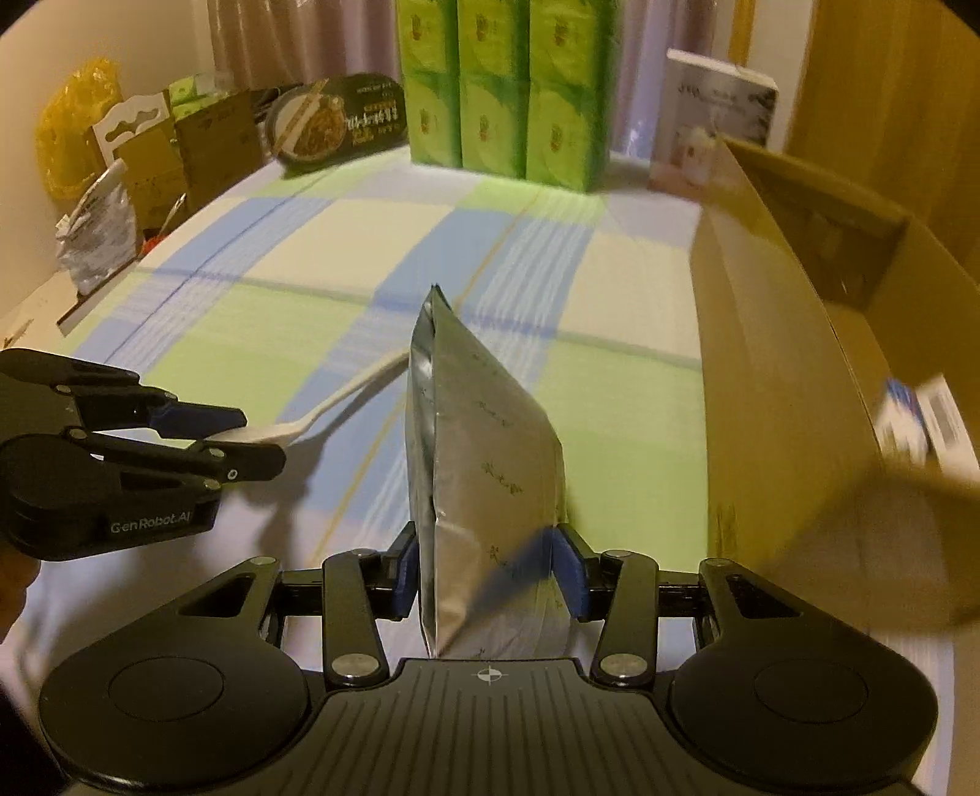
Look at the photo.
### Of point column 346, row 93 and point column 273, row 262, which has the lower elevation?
point column 273, row 262

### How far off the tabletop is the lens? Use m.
0.20 m

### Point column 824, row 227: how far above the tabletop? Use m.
0.08 m

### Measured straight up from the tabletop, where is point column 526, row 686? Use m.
0.14 m

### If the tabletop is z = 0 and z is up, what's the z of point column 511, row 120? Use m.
0.08 m

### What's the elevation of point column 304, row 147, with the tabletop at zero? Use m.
0.04 m

